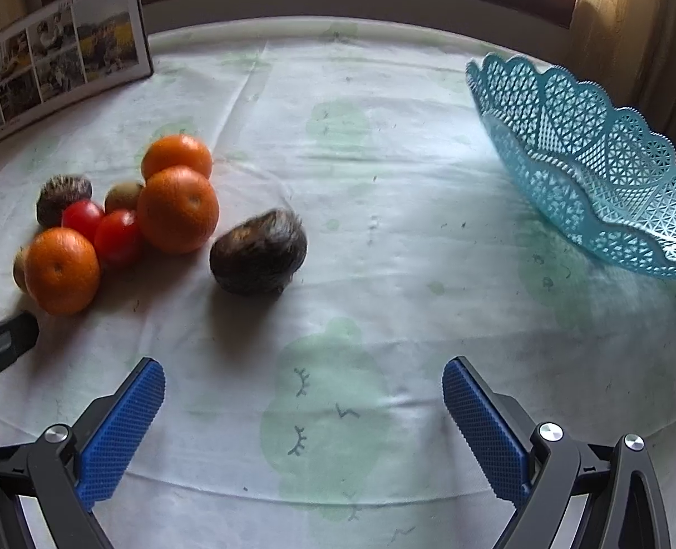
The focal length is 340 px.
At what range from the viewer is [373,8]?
0.57 meters

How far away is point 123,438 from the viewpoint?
0.07m

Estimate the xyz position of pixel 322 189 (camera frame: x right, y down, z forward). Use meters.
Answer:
(-0.007, -0.043, 0.170)

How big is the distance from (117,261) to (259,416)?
91 millimetres

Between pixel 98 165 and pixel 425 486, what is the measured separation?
242mm

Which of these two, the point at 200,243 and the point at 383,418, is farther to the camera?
the point at 200,243

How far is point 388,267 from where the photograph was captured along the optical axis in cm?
14.7

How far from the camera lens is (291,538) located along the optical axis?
0.09 metres

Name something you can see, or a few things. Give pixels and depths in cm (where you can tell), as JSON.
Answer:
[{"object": "blue lace basket", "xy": [600, 179]}, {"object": "dark fruit", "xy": [258, 252], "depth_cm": 11.9}]

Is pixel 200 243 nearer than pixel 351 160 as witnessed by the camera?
Yes

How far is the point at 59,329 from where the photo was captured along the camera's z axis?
11.3cm

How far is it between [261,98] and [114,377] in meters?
0.20

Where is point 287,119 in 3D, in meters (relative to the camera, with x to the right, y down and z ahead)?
(-0.031, -0.100, 0.204)

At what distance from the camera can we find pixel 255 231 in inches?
4.80

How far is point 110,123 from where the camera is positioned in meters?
0.20

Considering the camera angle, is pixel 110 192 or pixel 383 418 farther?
pixel 110 192

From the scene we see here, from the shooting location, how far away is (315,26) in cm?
32.3

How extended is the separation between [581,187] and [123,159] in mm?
242
